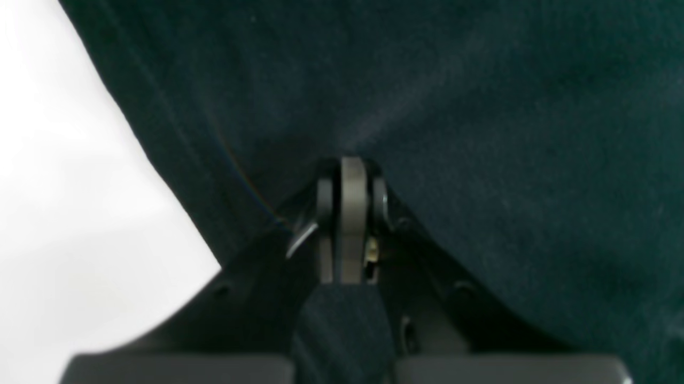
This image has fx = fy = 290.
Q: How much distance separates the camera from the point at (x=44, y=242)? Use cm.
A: 12.0 cm
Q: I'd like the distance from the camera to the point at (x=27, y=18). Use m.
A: 0.101 m
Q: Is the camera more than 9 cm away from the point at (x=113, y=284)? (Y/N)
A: Y
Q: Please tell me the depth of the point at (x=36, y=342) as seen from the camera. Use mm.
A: 132 mm
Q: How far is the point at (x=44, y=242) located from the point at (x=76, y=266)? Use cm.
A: 1.6 cm
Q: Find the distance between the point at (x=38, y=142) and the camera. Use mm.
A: 110 mm
